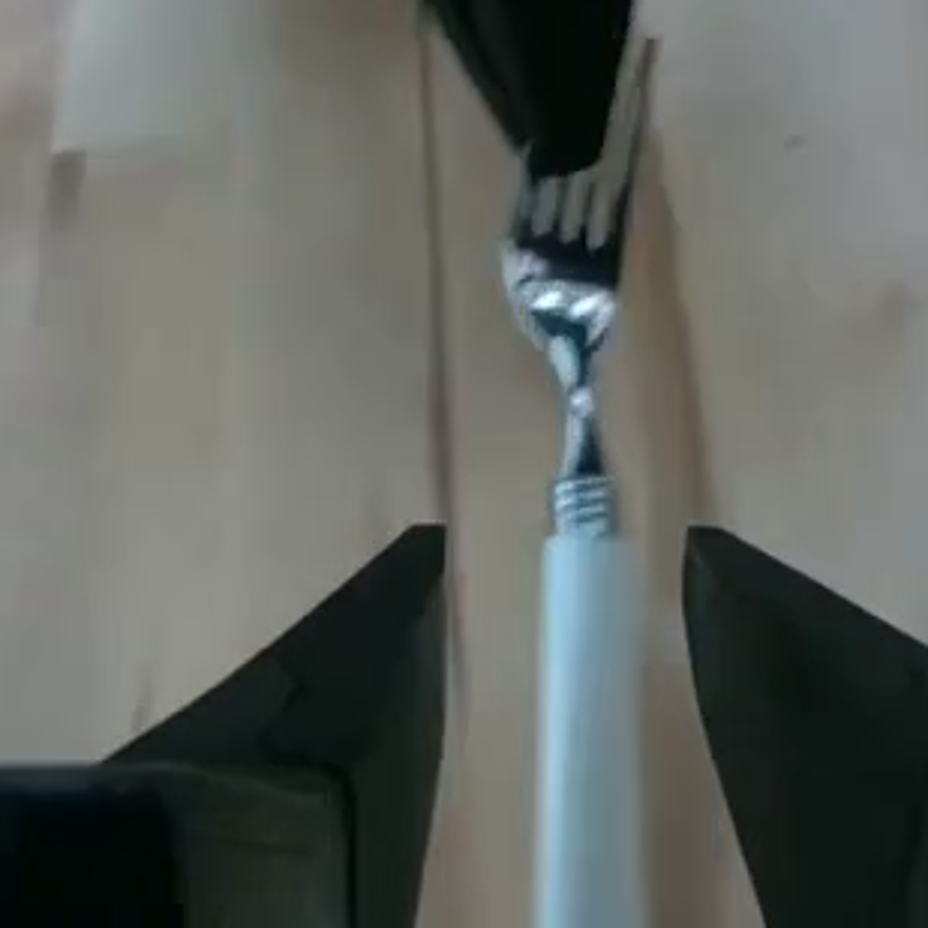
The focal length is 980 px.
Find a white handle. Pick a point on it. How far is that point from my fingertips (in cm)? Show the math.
Where the fingertips would meet: at (570, 566), depth ~ 11.0 cm
White handle: at (587, 653), depth ~ 14.5 cm
Ahead = object depth - fingertip depth = 14.5 - 11.0 = 3.5 cm
Right of the fingertips ~ 0.6 cm
Down from the fingertips ~ 1.9 cm
Total distance = sqrt(ahead**2 + right**2 + down**2) = sqrt(3.5**2 + 0.6**2 + 1.9**2) = 4.0 cm
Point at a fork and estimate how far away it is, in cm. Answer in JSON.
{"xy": [563, 253], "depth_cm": 16.9}
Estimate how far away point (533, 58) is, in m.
0.146
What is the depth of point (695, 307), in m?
0.173
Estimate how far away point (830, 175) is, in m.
0.177
